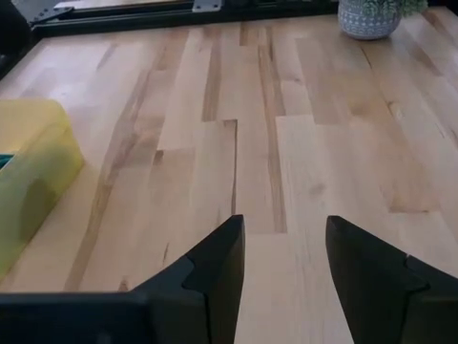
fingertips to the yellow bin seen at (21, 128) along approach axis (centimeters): 21.4
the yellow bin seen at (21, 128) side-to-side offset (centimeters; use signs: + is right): -25.5
